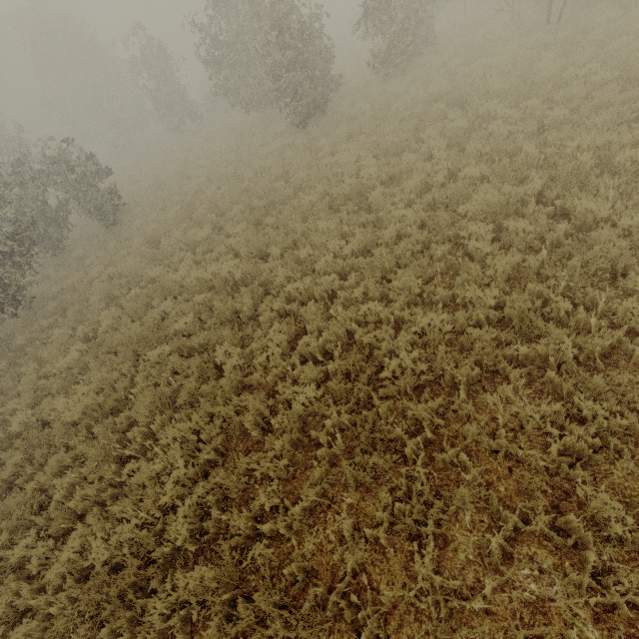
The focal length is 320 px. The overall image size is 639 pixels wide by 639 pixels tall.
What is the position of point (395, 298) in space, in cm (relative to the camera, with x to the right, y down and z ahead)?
(145, -41, 606)

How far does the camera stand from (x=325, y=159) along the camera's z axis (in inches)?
455

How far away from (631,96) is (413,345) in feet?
27.7

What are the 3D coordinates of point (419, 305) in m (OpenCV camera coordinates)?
(1.88, -0.27, 6.00)

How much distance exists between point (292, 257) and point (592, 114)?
26.5 ft

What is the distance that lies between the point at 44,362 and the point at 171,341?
4.39 meters

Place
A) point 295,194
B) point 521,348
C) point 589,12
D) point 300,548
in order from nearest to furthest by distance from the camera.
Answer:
point 300,548 < point 521,348 < point 295,194 < point 589,12

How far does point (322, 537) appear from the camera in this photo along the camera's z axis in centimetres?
399

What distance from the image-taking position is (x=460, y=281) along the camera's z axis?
5.71 meters

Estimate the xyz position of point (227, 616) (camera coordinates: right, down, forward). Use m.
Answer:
(-1.08, 3.48, 3.75)

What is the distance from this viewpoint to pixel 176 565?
14.2 feet

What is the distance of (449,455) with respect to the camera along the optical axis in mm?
3867

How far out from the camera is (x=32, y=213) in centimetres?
1462

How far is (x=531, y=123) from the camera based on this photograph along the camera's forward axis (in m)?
8.42

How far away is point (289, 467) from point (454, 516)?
229 centimetres

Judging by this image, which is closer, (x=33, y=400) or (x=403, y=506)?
(x=403, y=506)

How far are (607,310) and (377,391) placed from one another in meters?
3.45

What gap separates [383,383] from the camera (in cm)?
474

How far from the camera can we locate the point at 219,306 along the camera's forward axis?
24.2 ft

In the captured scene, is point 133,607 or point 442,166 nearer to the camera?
point 133,607

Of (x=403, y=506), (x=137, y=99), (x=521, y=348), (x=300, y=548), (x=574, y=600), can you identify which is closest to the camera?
(x=574, y=600)

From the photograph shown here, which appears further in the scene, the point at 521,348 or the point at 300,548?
the point at 521,348
